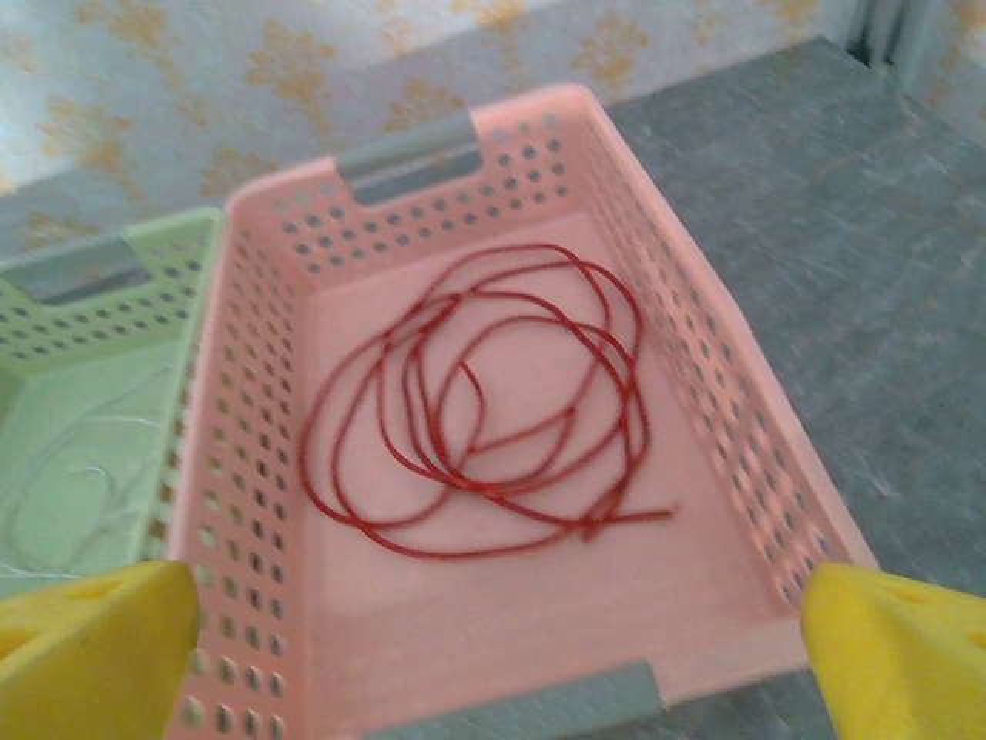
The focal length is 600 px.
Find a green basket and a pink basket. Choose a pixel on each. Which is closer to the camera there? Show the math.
Green basket: pixel (97, 315), depth ~ 37.2 cm
Pink basket: pixel (333, 635), depth ~ 25.7 cm
Compare the depths: 25.7 < 37.2
Answer: pink basket
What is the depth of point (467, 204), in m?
0.36
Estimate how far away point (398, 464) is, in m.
0.30
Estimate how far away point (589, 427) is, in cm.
29.0
